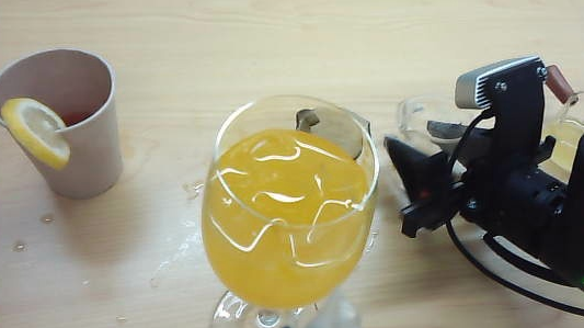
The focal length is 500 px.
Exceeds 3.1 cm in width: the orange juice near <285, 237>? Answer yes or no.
Yes
